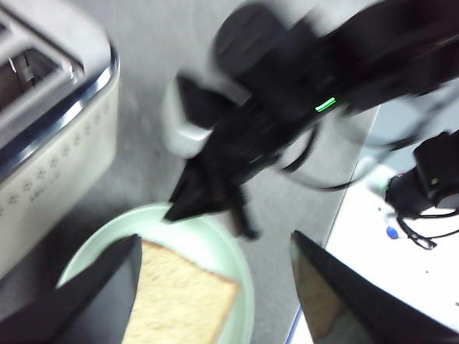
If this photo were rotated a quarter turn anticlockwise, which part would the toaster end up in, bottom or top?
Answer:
bottom
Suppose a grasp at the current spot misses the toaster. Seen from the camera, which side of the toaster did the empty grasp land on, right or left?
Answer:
right
